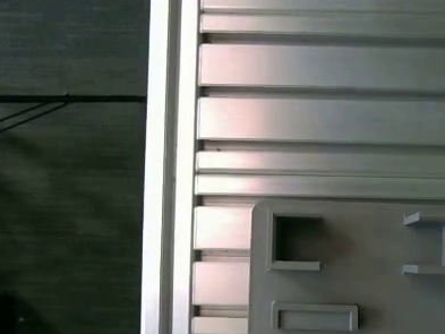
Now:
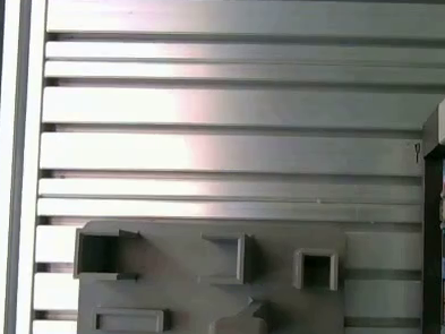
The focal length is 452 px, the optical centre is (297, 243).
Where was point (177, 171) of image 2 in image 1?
[360, 144]
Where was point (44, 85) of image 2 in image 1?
[200, 43]
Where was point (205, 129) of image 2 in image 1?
[391, 96]
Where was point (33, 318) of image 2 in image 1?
[192, 314]
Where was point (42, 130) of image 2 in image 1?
[199, 96]
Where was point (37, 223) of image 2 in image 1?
[195, 203]
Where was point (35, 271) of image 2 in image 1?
[194, 259]
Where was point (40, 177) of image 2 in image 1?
[197, 150]
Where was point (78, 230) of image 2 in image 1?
[272, 210]
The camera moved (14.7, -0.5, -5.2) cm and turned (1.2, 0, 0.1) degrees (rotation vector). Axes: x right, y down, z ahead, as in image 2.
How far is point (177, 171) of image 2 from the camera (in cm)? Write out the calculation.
Same point in image 1: (360, 144)
Lens distortion: small
Corrected for the turn = (360, 144) rotated by (-1.2, 0, -0.1) degrees = (360, 154)
Shift in x = 360 - 177 = 183 px
Pixels from centre = 360 - 297 = 63 px
Depth = (focal length · move right - pixels from centre · move ahead) / shift = (452 · 14.7 - 63 · (-5.2)) / 183 = (6644.4 - (-327.6)) / 183 = 6972 / 183 = 38.1 cm
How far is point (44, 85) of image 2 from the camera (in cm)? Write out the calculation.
Same point in image 1: (200, 43)
Lens distortion: small
Corrected for the turn = (200, 43) rotated by (-1.2, 0, -0.1) degrees = (201, 54)
Shift in x = 201 - 44 = 157 px
Pixels from centre = 201 - 297 = -96 px
Depth = (focal length · move right - pixels from centre · move ahead) / shift = (452 · 14.7 - (-96) · (-5.2)) / 157 = (6644.4 - 499.2) / 157 = 6145.2 / 157 = 39.1 cm
